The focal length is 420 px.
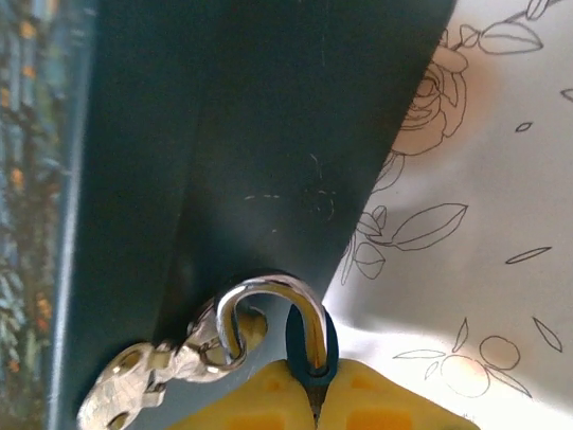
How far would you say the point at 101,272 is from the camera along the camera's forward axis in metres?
0.055

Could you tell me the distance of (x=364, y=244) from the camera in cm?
10.8

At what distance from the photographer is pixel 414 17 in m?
0.077

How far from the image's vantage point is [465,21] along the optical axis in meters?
0.085

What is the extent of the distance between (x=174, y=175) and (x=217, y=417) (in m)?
0.041

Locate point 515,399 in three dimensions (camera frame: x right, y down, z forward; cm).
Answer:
(5.1, 4.1, 8.7)

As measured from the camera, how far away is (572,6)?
0.072m

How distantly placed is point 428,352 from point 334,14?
0.263ft

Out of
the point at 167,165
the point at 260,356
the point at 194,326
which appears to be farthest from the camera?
the point at 260,356

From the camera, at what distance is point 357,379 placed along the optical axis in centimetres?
8.0

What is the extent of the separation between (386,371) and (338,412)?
1.81 inches

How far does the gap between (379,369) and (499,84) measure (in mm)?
77

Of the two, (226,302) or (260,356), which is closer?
(226,302)

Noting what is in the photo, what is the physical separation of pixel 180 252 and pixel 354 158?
0.043m

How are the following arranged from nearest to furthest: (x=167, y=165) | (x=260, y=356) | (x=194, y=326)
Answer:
1. (x=167, y=165)
2. (x=194, y=326)
3. (x=260, y=356)

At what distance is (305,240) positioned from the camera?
0.299 feet

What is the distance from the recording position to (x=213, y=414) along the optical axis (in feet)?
0.227

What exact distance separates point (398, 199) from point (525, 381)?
0.162ft

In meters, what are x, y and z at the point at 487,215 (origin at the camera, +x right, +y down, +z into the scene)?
(0.043, 0.000, 0.087)

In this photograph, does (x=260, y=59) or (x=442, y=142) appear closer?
(x=260, y=59)

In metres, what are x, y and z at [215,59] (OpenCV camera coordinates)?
(-0.008, -0.018, 0.050)

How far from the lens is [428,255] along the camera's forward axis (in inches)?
3.82

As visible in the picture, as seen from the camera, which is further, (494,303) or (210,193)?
(494,303)
